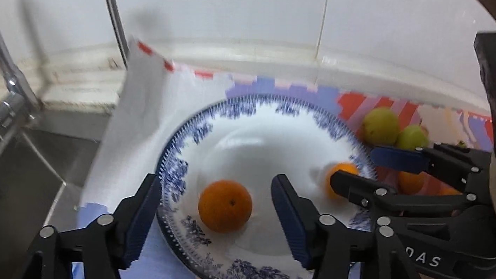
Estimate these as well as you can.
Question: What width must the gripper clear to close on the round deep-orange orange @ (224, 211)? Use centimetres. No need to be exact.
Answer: 4

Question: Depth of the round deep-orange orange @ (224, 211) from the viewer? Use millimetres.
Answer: 142

